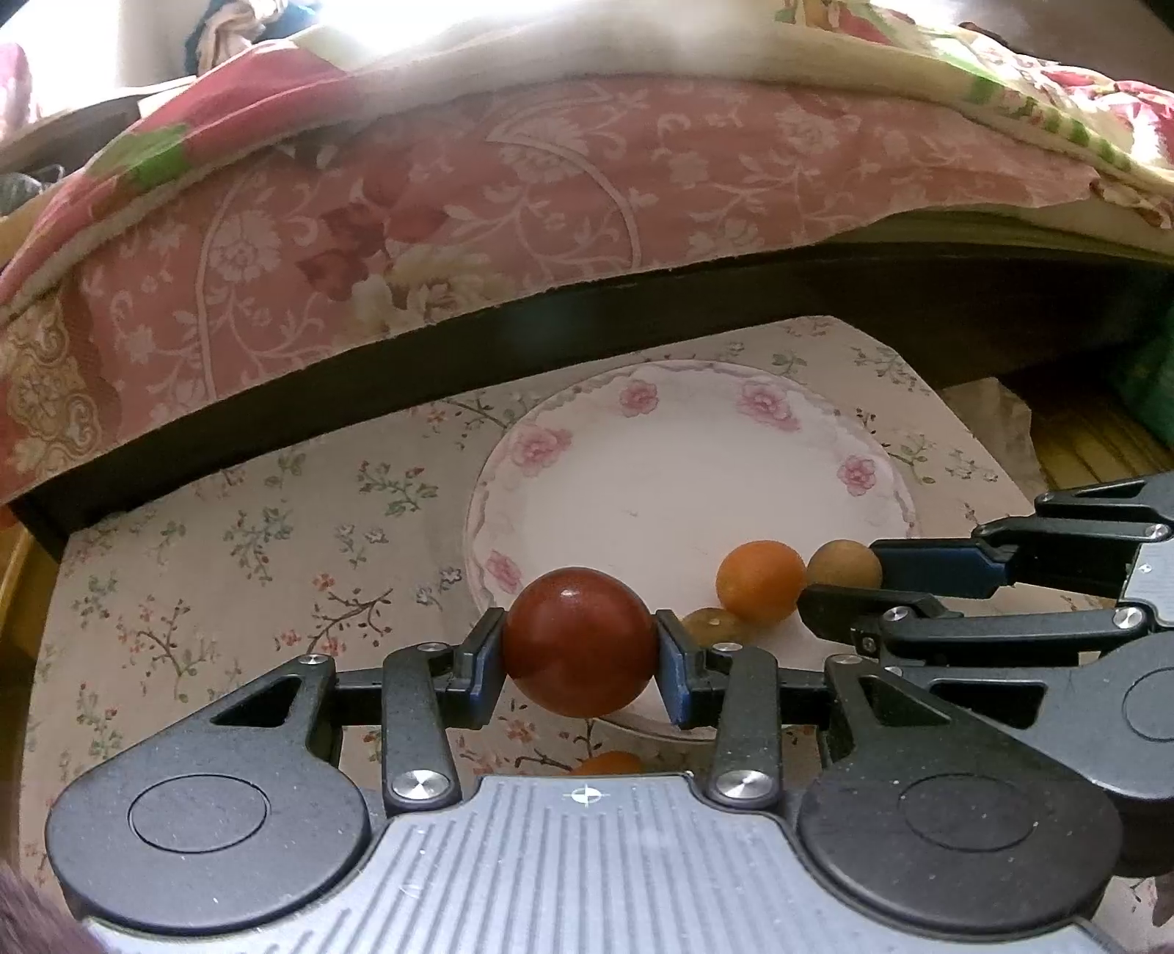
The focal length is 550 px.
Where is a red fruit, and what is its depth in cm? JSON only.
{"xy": [578, 650], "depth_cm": 12.3}
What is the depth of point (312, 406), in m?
0.28
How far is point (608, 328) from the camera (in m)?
0.31
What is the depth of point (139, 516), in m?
0.27
